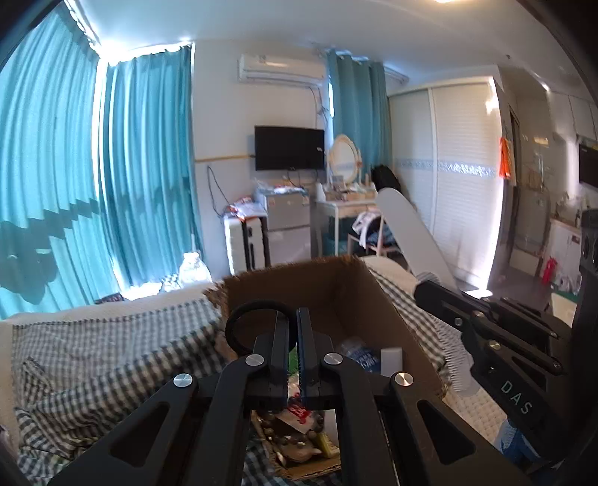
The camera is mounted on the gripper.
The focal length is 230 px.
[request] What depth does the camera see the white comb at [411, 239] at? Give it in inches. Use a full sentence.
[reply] Looking through the camera, the white comb at [411, 239] is about 5.1 inches away.
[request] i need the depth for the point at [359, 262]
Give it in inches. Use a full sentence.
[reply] The depth of the point at [359, 262] is 14.0 inches.
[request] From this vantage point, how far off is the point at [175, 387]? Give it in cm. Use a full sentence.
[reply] Looking through the camera, the point at [175, 387] is about 5.8 centimeters away.
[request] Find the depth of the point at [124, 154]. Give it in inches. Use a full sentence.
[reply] The point at [124, 154] is at a depth of 61.2 inches.
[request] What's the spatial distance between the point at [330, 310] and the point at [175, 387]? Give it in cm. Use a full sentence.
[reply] A straight line from the point at [330, 310] to the point at [175, 387] would be 40.7 centimeters long.
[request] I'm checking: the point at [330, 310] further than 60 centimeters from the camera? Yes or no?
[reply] No.
